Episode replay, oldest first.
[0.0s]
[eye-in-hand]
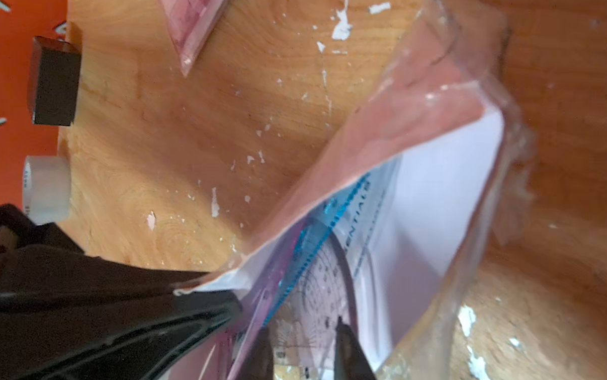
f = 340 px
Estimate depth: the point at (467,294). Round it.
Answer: 0.12 meters
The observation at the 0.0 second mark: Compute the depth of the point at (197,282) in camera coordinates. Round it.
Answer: 0.14 meters
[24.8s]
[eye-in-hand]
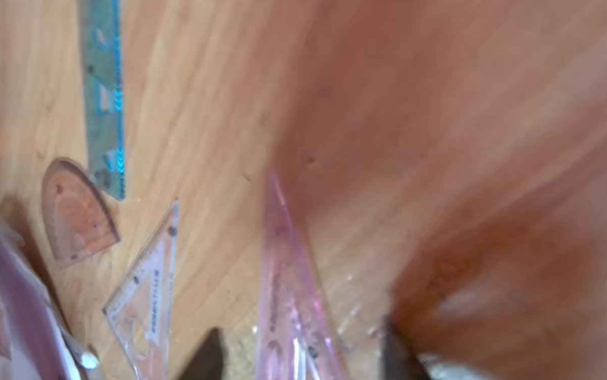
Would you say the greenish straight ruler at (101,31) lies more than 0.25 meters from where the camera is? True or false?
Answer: False
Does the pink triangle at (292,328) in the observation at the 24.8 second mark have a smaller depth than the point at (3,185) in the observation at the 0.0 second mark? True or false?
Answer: True
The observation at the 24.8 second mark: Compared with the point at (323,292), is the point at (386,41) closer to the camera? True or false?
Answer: True
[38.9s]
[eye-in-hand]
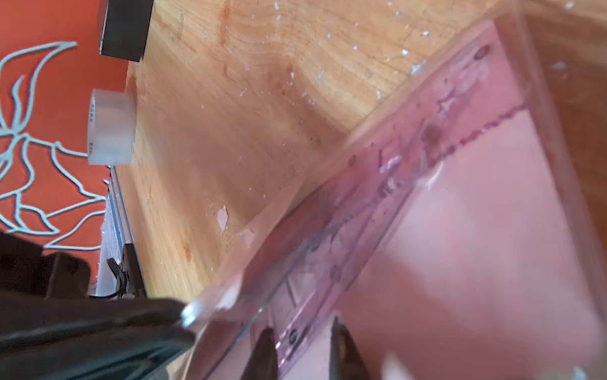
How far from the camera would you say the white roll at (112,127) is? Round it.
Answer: 0.43 meters
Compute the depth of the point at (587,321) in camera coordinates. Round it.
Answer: 0.08 meters
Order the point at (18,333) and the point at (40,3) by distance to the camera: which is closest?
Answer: The point at (18,333)
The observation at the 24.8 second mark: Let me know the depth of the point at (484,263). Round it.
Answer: 0.08 meters
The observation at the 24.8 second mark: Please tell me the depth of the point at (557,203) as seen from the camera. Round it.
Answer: 0.07 meters
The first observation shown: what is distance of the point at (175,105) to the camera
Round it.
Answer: 0.27 meters
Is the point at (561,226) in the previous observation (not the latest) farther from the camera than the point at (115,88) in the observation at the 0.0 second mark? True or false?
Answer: False
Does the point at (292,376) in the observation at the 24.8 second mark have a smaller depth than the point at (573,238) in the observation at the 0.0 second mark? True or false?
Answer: False
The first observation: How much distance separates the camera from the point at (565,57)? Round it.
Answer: 0.10 meters
